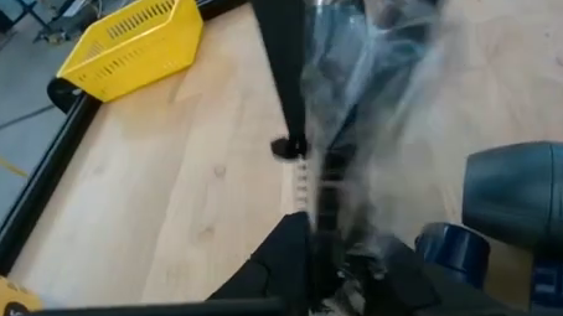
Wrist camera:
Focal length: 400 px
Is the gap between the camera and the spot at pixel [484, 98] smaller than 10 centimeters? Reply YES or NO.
NO
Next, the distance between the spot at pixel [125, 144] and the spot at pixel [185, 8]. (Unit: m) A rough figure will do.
Approx. 0.16 meters
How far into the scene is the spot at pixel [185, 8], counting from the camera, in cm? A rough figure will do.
Approx. 44 centimeters
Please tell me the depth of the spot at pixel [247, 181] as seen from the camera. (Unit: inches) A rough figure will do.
Approx. 11 inches
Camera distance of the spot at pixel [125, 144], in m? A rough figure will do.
Approx. 0.39 meters
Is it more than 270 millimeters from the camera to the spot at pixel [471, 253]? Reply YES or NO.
NO
